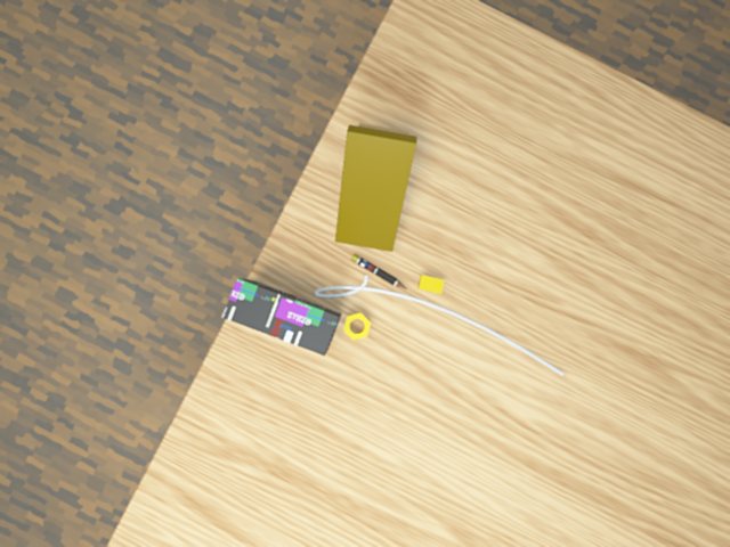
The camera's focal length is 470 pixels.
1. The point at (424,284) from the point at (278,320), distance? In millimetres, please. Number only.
199
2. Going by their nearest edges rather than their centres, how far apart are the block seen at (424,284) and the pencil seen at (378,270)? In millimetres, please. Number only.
14
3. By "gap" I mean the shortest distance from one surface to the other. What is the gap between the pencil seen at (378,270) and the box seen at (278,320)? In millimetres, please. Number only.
67
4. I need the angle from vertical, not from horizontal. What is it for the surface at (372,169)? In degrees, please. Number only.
45
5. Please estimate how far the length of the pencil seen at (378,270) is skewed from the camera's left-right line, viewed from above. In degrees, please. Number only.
31
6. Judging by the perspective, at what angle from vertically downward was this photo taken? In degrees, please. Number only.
2
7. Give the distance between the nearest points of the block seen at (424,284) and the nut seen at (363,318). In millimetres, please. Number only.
78
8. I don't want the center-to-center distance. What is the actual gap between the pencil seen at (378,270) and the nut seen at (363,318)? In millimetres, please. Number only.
53
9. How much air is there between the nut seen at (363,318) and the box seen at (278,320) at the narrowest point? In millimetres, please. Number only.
8
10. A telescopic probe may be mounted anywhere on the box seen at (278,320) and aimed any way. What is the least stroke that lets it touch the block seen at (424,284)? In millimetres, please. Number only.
107
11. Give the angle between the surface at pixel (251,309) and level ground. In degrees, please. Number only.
0
